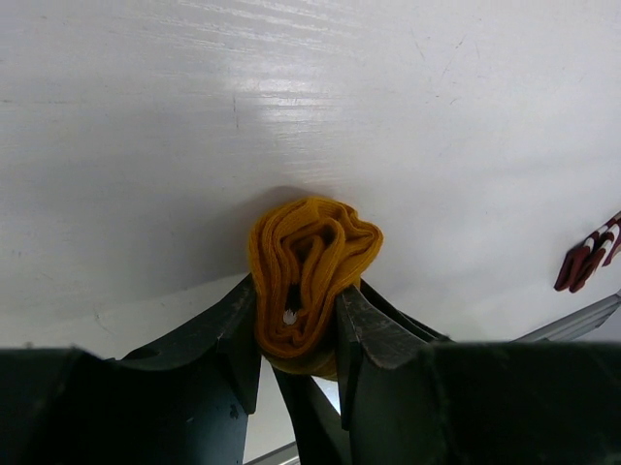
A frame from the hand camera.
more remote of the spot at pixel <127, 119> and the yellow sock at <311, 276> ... the yellow sock at <311, 276>
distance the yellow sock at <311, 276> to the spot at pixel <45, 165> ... 0.09 meters
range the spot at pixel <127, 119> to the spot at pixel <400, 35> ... 0.09 meters
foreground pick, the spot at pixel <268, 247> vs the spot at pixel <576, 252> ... the spot at pixel <268, 247>
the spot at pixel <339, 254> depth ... 0.14 meters
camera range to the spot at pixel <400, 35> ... 0.12 meters
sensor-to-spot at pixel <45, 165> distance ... 0.10 meters
